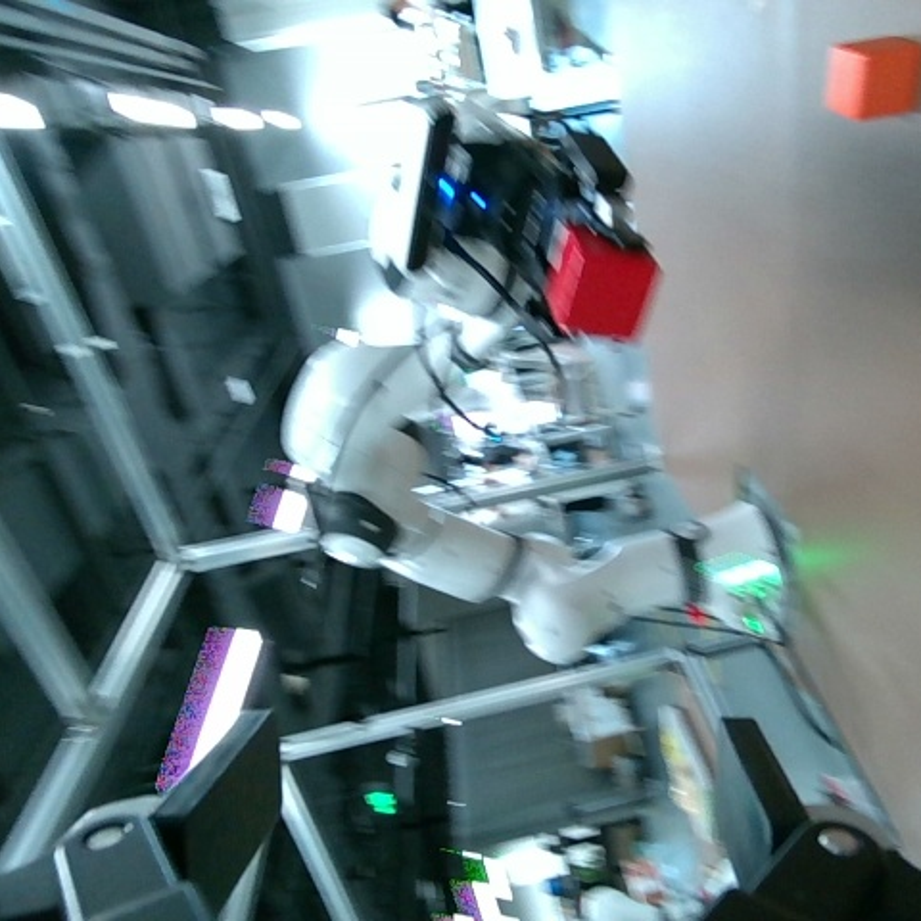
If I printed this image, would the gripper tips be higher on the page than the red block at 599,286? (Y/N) N
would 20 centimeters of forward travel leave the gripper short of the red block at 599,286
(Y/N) Y
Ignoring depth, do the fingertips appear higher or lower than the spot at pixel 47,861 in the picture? higher
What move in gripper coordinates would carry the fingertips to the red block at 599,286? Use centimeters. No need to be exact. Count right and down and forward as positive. (+4, -13, +27)
